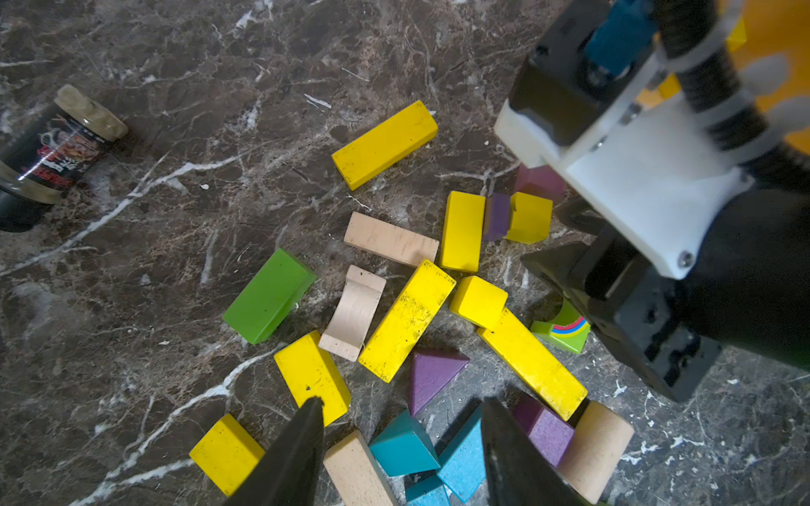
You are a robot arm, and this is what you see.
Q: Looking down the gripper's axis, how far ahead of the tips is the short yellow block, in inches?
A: 3.1 inches
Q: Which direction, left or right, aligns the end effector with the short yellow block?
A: left
